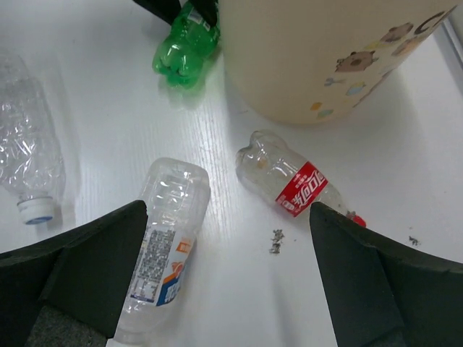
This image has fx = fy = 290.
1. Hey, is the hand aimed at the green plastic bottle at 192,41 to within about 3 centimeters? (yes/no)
no
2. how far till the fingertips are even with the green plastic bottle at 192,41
27.8 centimeters
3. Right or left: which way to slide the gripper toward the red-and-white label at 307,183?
right
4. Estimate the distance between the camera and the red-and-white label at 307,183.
29.4 centimeters
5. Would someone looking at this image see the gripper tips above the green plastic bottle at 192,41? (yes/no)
no
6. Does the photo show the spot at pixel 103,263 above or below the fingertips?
below
